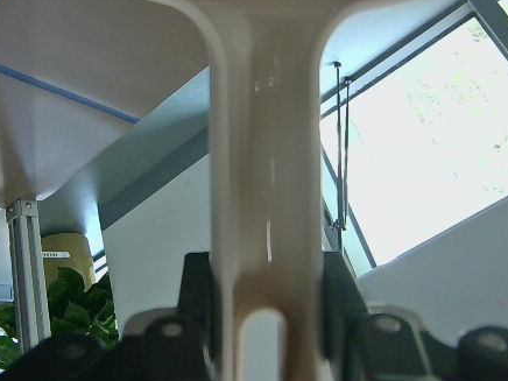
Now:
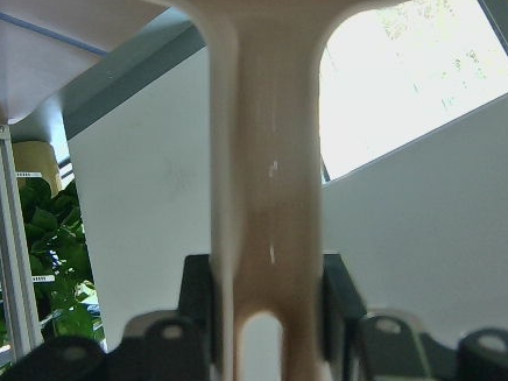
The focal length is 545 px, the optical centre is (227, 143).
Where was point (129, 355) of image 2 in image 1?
on the gripper
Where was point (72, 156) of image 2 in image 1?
[106, 248]
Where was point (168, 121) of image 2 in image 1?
[204, 208]
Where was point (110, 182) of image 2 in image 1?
[144, 273]
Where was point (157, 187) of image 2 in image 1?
hidden
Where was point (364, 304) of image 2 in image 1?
on the gripper
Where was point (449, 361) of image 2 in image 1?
on the gripper
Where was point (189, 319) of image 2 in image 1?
on the gripper
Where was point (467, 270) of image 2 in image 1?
out of view
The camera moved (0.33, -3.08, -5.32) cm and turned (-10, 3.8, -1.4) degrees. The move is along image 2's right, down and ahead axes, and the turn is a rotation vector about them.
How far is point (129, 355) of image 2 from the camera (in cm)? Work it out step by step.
Same point in image 1: it moves with the camera, so can't triangulate
Depth ≈ 10.8 cm
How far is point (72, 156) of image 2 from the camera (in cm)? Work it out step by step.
Same point in image 1: (106, 248)
Lens distortion: small
Corrected for the turn = (106, 248) rotated by (10, -3.8, 1.4) degrees = (68, 149)
Shift in y = 149 - 156 = -7 px, too small to triangulate
Depth ≈ 221.8 cm
